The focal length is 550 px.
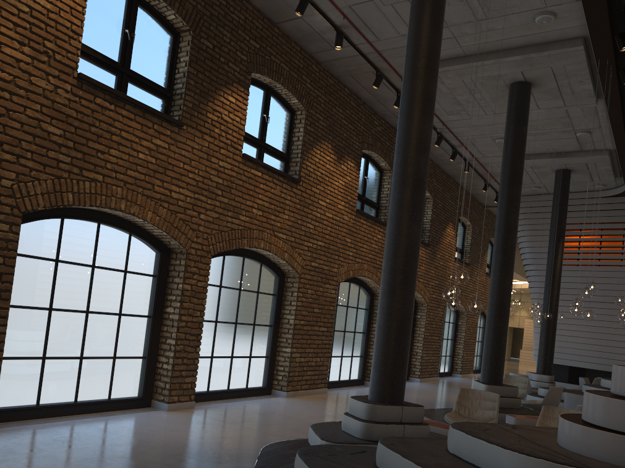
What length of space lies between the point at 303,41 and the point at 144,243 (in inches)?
181

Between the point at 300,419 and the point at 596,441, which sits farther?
the point at 300,419

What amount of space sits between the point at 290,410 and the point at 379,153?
6.47 metres

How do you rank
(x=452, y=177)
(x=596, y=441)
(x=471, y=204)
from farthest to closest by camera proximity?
(x=471, y=204)
(x=452, y=177)
(x=596, y=441)

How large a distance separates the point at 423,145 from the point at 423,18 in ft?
4.44

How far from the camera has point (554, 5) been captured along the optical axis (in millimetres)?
7911

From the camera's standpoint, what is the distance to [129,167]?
673 centimetres

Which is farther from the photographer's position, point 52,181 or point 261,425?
point 261,425

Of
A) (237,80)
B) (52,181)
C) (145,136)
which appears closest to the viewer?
(52,181)

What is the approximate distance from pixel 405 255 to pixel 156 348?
152 inches

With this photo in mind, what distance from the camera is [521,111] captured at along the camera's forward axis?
981 cm

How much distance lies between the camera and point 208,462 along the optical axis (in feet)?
16.6

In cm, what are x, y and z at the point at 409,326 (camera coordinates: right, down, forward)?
(101, 96, 563)

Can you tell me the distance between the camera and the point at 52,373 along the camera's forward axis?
20.4 ft

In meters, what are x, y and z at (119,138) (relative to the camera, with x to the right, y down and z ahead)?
(-2.30, -1.13, 6.62)

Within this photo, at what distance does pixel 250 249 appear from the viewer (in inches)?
360

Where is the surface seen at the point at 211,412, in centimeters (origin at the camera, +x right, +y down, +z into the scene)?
(-142, 252, 746)

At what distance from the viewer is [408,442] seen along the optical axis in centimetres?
360

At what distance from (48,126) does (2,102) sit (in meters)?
0.50

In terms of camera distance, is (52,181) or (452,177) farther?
(452,177)

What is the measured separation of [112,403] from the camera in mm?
6833

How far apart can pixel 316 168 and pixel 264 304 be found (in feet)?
8.94

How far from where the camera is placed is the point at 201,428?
6.41m
